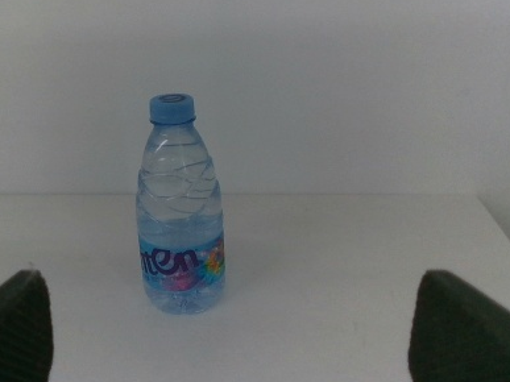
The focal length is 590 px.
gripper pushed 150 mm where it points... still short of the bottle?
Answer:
Yes
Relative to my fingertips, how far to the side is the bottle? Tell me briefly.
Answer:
From here, 22 mm to the left.
